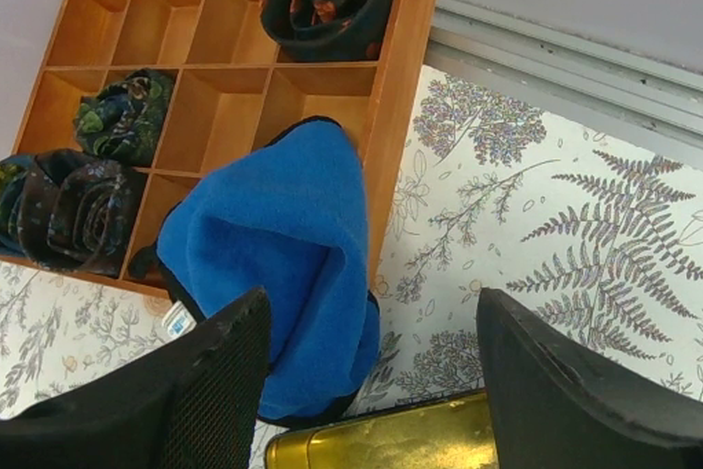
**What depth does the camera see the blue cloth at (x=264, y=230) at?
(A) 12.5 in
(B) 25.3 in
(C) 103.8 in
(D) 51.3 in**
A

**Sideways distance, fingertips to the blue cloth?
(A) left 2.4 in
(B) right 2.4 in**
A

